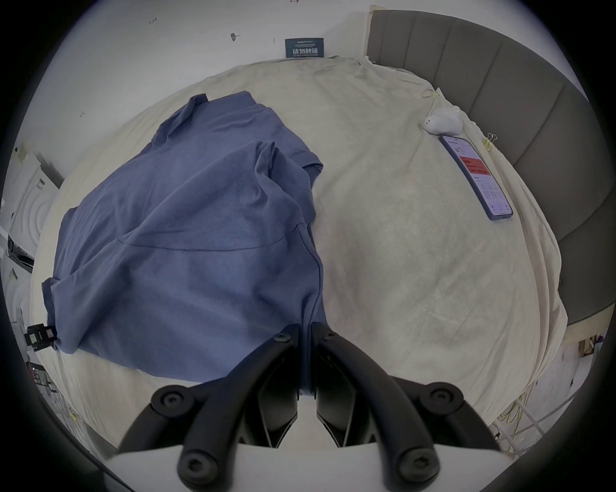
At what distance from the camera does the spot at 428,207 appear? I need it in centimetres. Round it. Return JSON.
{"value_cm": 16}

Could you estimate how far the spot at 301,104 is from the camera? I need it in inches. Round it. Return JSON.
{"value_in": 10}

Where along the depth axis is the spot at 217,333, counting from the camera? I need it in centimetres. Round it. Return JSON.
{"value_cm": 12}

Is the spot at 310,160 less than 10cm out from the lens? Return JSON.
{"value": false}

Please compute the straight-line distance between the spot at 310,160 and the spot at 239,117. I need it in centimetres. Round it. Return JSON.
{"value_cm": 16}

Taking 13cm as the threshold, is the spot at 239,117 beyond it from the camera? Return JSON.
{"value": true}

